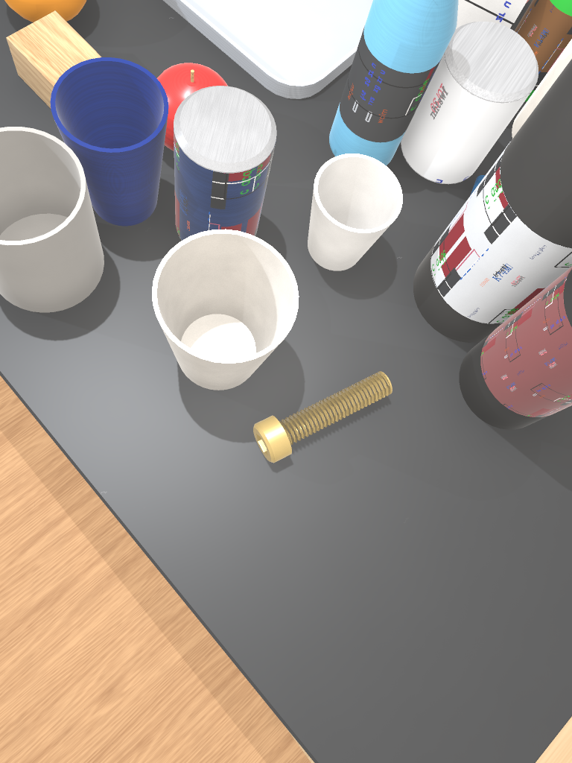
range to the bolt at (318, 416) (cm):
46.3
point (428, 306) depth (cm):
51.2
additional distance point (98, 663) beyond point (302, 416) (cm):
79.0
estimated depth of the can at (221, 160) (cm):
40.0
